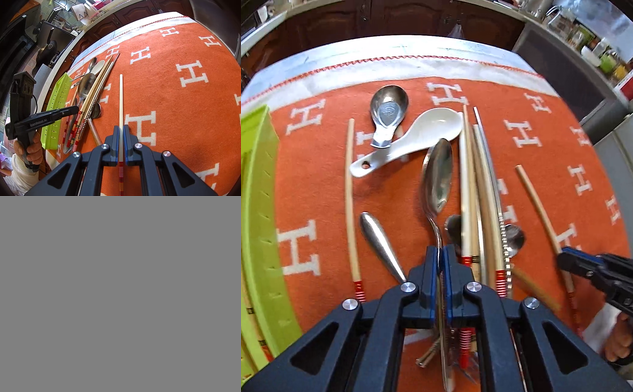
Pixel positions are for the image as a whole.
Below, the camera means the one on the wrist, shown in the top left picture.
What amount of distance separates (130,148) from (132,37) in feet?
0.94

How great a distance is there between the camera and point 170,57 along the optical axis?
0.13 m

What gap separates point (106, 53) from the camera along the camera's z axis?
0.26 meters

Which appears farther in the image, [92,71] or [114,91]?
[92,71]

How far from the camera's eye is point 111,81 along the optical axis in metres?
0.19

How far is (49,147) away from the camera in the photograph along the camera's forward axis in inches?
7.82

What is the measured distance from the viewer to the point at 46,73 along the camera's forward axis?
1.416ft

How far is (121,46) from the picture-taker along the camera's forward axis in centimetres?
23.2

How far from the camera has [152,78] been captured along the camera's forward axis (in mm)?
136

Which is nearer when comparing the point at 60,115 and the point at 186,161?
the point at 186,161

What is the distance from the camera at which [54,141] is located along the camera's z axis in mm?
223

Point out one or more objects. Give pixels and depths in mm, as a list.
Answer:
- pale chopstick (120,96): 153 mm
- orange H-patterned mat (181,98): 100 mm
- spoon (86,86): 206 mm

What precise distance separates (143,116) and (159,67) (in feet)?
0.28

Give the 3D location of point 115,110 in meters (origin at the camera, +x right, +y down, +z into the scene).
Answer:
(-0.010, 0.011, 0.152)

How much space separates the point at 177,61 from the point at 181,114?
90 millimetres

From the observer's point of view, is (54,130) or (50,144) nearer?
(50,144)

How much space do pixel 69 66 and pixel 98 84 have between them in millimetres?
541

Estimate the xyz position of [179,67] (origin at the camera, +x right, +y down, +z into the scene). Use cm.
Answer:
(9.2, -5.8, 11.5)
